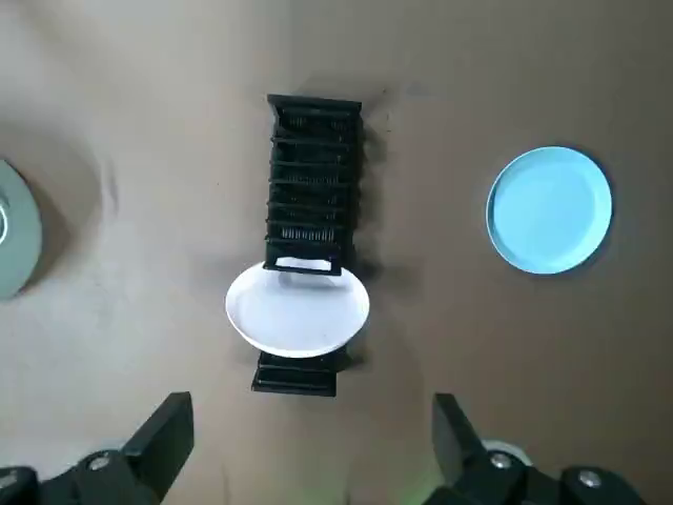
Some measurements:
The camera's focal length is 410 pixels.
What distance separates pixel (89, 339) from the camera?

Approximately 63.2 centimetres

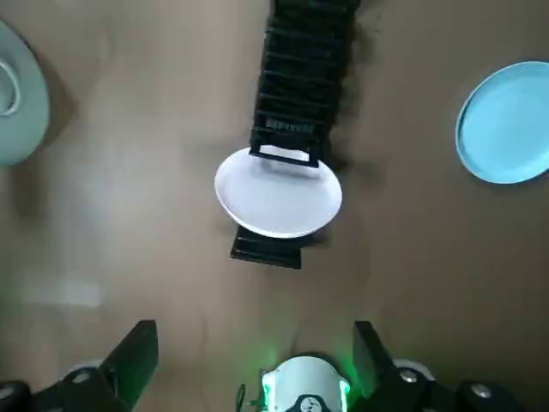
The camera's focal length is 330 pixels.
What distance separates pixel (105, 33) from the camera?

Approximately 50.8 centimetres

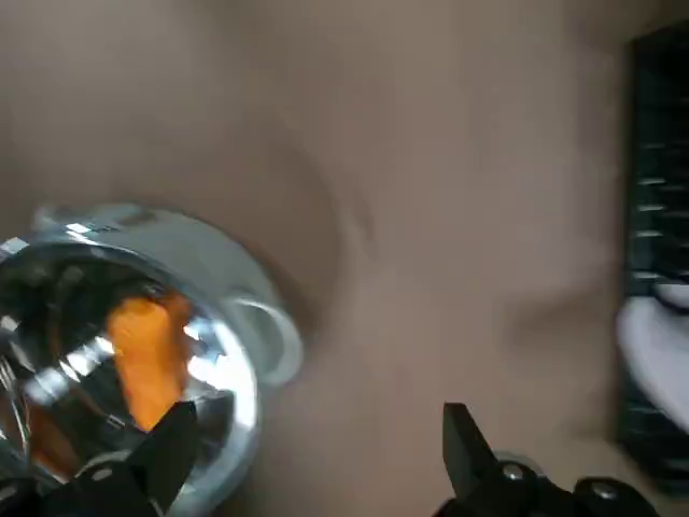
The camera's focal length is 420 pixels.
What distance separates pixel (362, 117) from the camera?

Approximately 37.9 centimetres

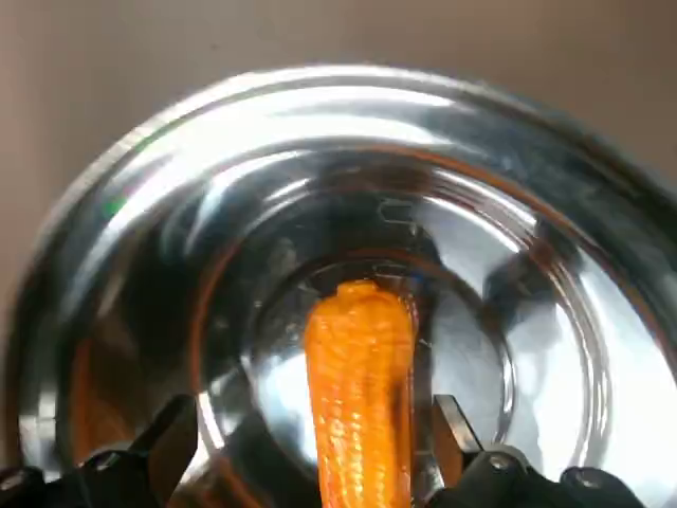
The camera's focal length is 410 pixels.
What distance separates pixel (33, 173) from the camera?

Approximately 30.4 centimetres

